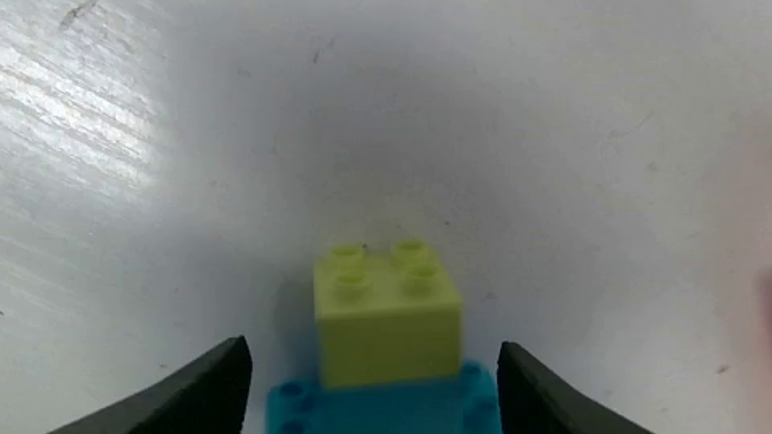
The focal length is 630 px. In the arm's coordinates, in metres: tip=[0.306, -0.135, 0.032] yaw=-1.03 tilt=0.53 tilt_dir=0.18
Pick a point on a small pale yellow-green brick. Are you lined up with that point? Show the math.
Small pale yellow-green brick: pixel (390, 309)
Going straight down, the gripper lands at: (371, 352)
Gap right in the picture ≈ 0.002 m
Gap up in the picture ≈ 0.015 m
Picture right, in the arm's axes = (cos(yaw), sin(yaw)) = (cos(-1.03), sin(-1.03)) = (0.515, -0.857)
Picture up, in the arm's axes = (-sin(yaw), cos(yaw)) = (0.857, 0.515)
Move = gap right × picture right + gap up × picture up = 0.002 × (0.515, -0.857) + 0.015 × (0.857, 0.515) = (0.014, 0.006) m
Goal = tip + move = (0.306, -0.135) + (0.014, 0.006) = (0.320, -0.129) m
Length of the move = √(0.014² + 0.006²) = 0.015 m
Lined up (within 0.02 m)? 0.015 < 0.02, so yes
